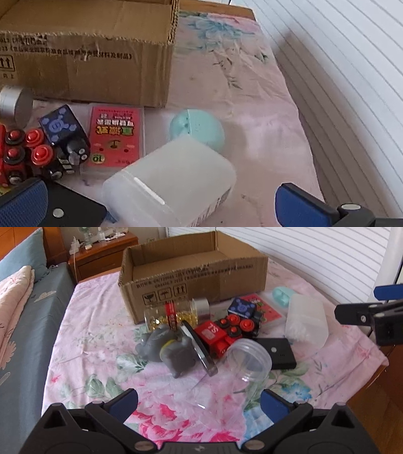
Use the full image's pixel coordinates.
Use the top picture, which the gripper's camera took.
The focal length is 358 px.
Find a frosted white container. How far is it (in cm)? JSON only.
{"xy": [170, 189], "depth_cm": 24.0}
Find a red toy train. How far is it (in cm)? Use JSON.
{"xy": [12, 156], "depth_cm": 26.1}
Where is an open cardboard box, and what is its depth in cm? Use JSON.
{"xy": [60, 46], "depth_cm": 31.4}
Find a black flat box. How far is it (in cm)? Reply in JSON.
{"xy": [68, 221], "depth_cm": 24.7}
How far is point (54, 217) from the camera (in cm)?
24.7
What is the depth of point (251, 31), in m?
0.523
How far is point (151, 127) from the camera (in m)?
0.342
